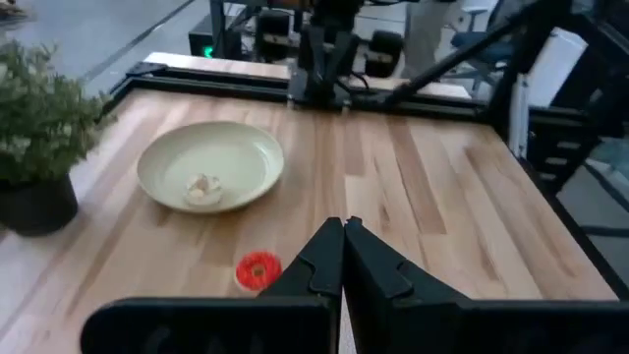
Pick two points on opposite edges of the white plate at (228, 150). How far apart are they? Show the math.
Physical size ≈ 20.3 cm
Opposite edges: (138, 179), (282, 155)
Size in pixels = √((282 − 138)² + (179 − 155)²) = 146 px
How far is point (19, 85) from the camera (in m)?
0.26
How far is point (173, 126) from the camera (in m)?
0.57
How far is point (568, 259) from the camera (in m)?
0.43
